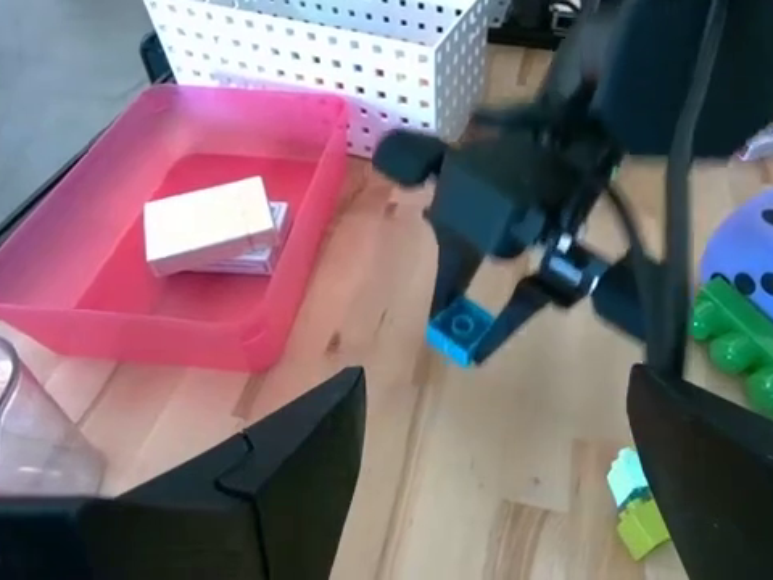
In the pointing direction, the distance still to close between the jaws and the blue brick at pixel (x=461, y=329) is nineteen centimetres.
